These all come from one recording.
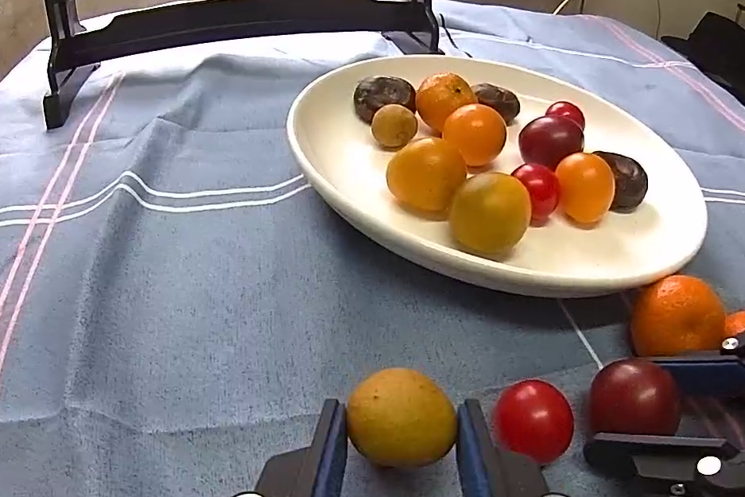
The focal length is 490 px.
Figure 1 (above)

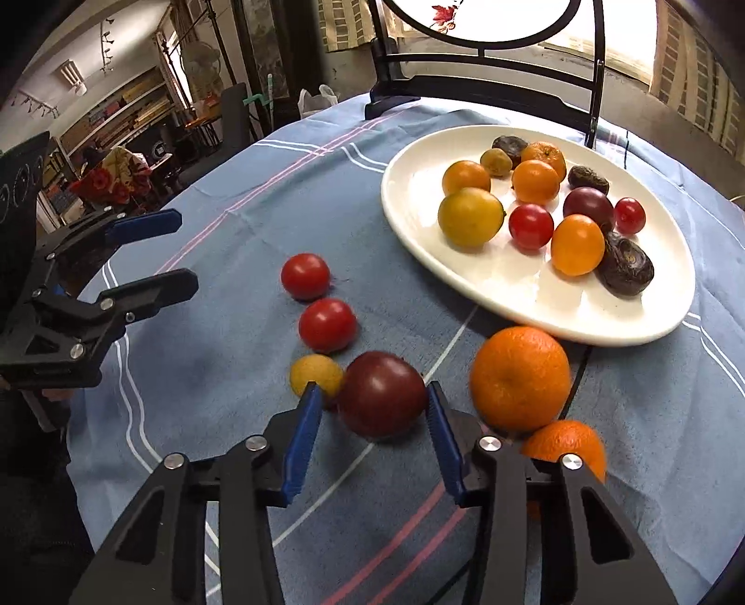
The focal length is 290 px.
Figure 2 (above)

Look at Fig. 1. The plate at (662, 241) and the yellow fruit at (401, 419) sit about 8.1 in from each other.
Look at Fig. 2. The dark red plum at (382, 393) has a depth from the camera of 4.2 in.
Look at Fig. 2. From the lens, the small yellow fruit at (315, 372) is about 4.9 in away.
